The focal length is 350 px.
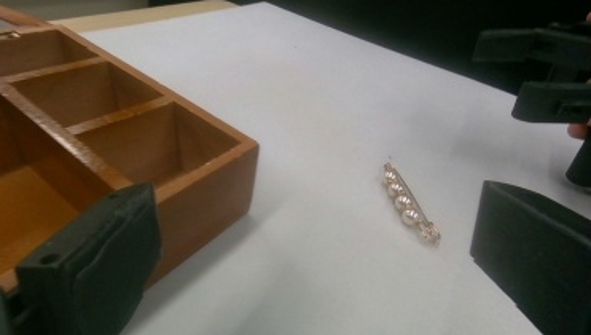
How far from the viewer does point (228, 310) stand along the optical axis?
158 mm

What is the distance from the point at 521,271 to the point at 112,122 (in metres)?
0.174

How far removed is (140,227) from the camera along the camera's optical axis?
0.249 feet

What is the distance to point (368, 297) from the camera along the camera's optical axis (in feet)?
0.589

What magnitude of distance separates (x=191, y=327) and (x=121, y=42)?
0.320 metres

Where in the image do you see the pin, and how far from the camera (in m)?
(408, 212), 0.227 m

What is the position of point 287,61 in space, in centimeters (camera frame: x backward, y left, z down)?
(-39.7, 1.0, -12.1)

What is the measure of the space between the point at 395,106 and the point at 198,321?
28.7 cm

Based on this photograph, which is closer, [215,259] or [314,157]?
[215,259]

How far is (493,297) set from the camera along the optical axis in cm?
19.5

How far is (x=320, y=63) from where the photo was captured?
0.412m

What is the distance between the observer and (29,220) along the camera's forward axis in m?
0.170

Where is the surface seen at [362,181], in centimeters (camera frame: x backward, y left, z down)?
(-25.5, -4.8, 1.0)

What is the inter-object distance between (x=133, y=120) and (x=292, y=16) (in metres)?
0.425

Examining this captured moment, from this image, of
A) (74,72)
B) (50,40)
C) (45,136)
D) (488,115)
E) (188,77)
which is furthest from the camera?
(488,115)

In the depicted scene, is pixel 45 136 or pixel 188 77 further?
pixel 188 77

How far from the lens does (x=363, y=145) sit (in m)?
0.291

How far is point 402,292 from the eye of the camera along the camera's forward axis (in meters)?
0.186
